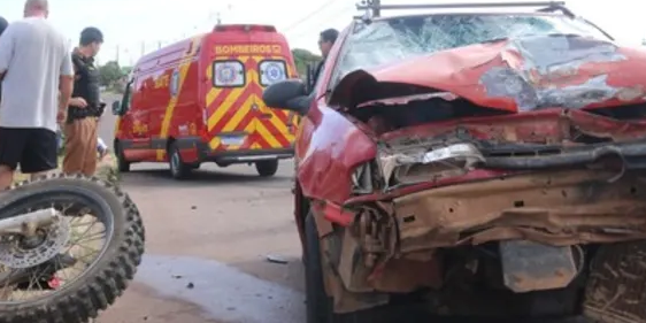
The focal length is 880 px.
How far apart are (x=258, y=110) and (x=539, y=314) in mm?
10429

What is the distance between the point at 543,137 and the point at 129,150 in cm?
1341

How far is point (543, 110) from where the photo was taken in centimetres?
342

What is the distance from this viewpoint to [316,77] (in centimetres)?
570

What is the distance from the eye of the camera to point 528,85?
3.51 meters

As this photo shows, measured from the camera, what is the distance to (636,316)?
3.25 m

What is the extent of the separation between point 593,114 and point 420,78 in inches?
26.1

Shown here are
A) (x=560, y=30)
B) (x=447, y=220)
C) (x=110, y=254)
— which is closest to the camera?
(x=447, y=220)

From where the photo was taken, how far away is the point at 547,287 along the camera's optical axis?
3123mm

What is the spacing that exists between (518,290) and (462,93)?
0.78 metres

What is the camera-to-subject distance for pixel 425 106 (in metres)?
3.72

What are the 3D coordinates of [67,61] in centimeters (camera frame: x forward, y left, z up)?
(611, 180, 71)

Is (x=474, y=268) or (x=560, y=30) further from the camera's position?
(x=560, y=30)

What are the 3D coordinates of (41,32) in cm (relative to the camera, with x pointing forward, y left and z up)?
(565, 183, 84)

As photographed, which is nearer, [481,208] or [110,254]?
[481,208]

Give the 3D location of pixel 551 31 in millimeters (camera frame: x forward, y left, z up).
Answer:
(5093, -1286, 735)

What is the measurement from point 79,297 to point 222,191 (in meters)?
9.01

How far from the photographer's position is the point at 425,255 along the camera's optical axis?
327cm

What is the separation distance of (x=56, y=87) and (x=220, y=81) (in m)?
7.88

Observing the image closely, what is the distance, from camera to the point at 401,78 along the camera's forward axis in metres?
3.52

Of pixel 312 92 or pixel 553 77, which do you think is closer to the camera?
pixel 553 77

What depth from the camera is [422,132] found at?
3470 mm

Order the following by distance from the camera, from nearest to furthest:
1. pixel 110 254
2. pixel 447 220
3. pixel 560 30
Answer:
pixel 447 220 → pixel 110 254 → pixel 560 30
